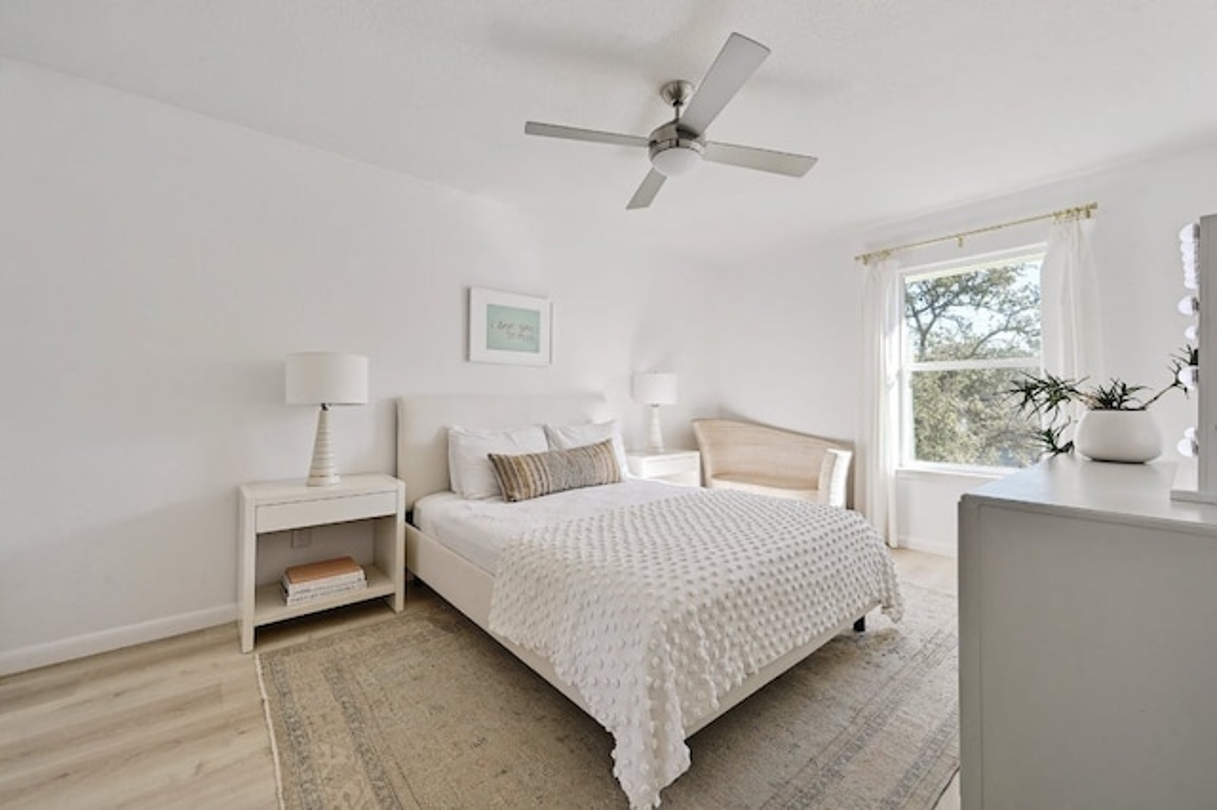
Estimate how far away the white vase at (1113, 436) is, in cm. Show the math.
Edges: (1074, 438), (1162, 439)
Real size ~ 25.2 cm
Size in pixels = sqrt((1162 - 1074)**2 + (439 - 438)**2) = 88 px
Focal length ~ 490 px
Depth = focal length * real size / size in pixels = 490 * 25.2 / 88 = 140.3 cm
